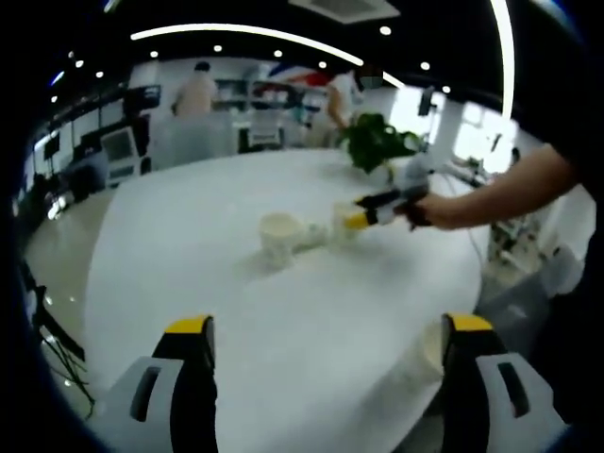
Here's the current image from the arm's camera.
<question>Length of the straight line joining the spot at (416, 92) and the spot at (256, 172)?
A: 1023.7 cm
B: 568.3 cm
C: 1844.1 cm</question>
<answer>B</answer>
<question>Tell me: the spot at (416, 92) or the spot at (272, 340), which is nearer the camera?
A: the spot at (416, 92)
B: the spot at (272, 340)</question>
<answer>B</answer>
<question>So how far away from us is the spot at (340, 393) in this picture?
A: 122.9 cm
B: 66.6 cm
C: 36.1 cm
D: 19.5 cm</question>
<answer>D</answer>
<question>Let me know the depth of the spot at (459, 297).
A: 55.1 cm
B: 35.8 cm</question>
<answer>B</answer>
